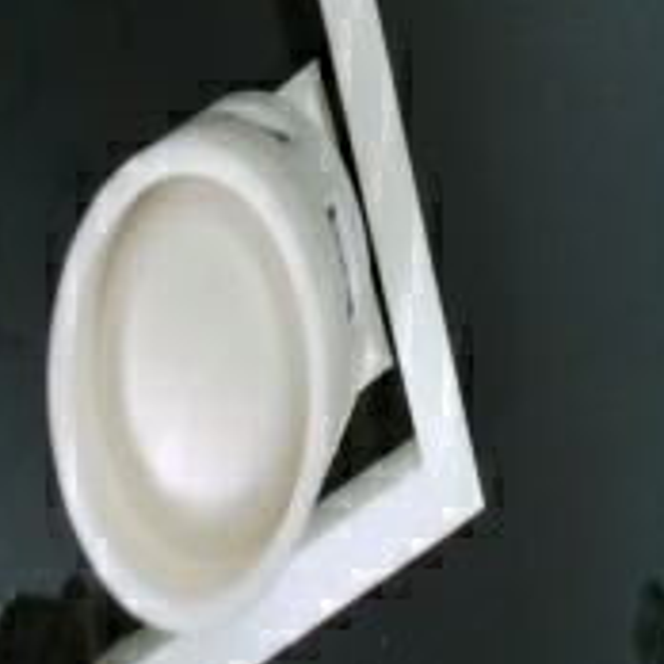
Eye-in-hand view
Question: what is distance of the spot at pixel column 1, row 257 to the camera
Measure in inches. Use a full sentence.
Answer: The distance from the camera to the spot at pixel column 1, row 257 is 11.4 in.

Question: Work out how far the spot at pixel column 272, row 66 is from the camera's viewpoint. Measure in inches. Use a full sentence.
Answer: The spot at pixel column 272, row 66 appears at a camera distance of 11.1 in.

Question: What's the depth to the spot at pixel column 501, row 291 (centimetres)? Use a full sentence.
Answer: The distance between the lens and the spot at pixel column 501, row 291 is 28.8 cm.

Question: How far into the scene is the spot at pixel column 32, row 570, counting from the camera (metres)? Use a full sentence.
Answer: Measured from the camera, the spot at pixel column 32, row 570 is 0.299 m away.

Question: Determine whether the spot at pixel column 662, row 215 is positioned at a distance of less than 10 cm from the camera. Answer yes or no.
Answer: No

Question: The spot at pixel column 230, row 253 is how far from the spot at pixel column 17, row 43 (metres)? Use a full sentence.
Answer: As the crow flies, the spot at pixel column 17, row 43 to the spot at pixel column 230, row 253 is 0.198 m.

